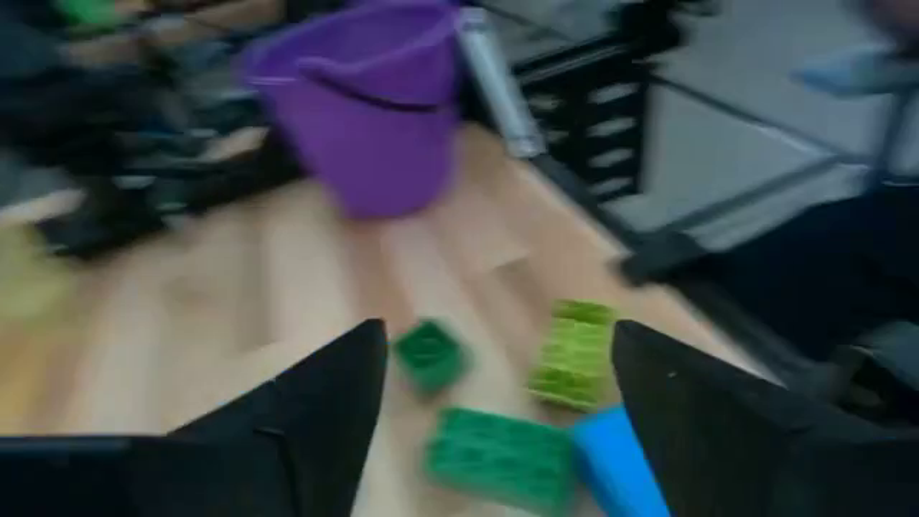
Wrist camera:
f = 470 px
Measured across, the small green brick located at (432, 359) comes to 3.2 centimetres.
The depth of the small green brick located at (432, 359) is 24.8 centimetres.
